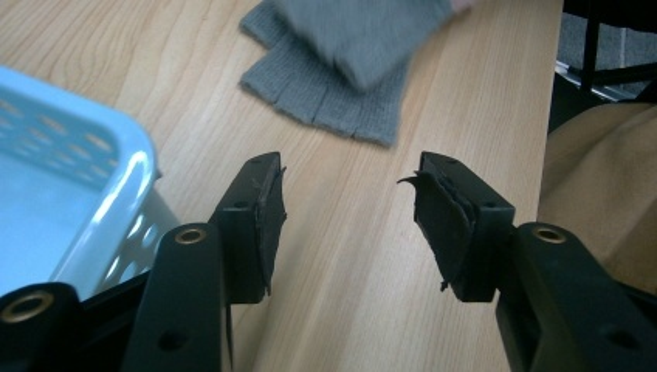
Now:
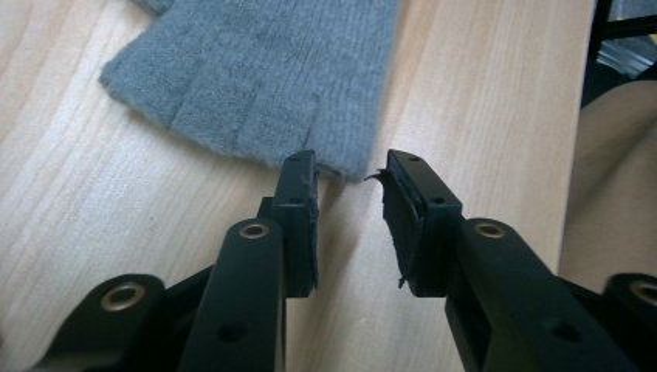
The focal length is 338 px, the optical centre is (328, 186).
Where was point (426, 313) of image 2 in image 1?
hidden
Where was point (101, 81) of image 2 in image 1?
[235, 84]
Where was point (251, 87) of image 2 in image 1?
[323, 91]
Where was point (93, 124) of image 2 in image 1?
[230, 110]
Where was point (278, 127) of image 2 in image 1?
[342, 115]
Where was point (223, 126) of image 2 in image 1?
[308, 113]
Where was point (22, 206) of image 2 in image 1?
[191, 154]
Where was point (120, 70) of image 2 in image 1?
[247, 78]
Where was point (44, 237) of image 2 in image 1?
[203, 172]
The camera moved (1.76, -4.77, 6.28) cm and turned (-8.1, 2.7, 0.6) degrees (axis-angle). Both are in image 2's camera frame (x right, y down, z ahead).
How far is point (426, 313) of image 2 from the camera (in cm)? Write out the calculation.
Same point in image 1: hidden, so can't triangulate
Depth ≈ 12.4 cm
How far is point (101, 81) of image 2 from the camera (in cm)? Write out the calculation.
Same point in image 1: (235, 84)
Lens distortion: small
Without the rotation = (235, 84) rotated by (8.1, -2.7, -0.6) degrees = (210, 28)
Parallax in x = 210 - 101 = 109 px
Pixels from centre = 210 - 328 = -118 px
Depth = (focal length * move right - pixels from centre * move ahead) / parallax = (338 * 1.76 - (-118) * 6.28) / 109 = (594.88 - (-741.04)) / 109 = 1335.92 / 109 = 12.3 cm
